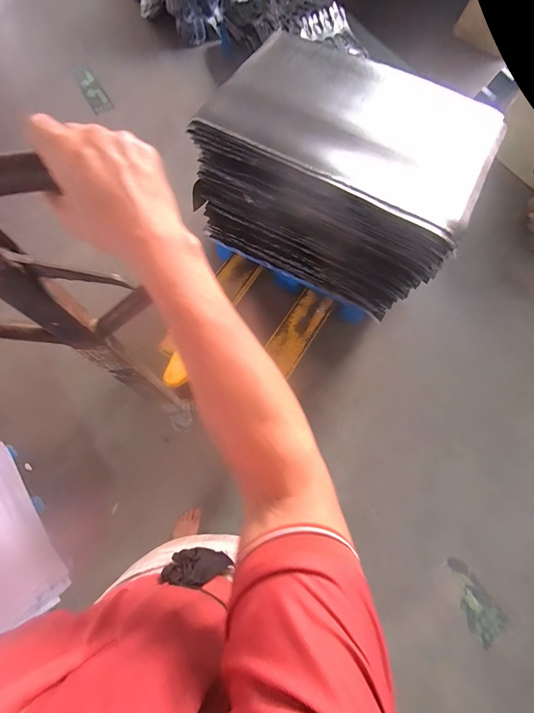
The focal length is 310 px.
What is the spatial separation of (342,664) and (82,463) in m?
1.498

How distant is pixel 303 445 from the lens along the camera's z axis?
0.236m

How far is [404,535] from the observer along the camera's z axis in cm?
114.5

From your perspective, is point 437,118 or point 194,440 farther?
point 194,440

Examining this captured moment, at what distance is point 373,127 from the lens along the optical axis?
1030mm

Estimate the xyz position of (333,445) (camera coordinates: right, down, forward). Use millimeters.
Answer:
(283, 379, 1309)

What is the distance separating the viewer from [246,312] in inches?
58.67

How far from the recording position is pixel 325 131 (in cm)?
98.8

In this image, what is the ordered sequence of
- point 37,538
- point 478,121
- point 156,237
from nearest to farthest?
point 156,237
point 478,121
point 37,538

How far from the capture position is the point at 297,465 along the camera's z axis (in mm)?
228

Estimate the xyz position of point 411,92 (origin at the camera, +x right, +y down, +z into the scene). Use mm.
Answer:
(496, -906, 1056)

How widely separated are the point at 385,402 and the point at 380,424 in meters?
0.103

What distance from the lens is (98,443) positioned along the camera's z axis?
1.374 meters

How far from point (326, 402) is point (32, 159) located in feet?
4.230

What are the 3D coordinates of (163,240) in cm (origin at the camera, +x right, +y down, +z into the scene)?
(-8.2, -9.2, 24.3)

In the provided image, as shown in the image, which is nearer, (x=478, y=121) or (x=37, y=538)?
(x=478, y=121)

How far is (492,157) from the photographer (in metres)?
1.006

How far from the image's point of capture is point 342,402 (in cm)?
139.6

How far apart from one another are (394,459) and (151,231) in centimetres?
132.4

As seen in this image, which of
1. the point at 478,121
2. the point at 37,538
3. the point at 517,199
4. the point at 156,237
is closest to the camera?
the point at 156,237

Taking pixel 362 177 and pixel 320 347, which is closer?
pixel 362 177

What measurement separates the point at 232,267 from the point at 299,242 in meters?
0.365

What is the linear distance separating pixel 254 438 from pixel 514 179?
87.40 inches
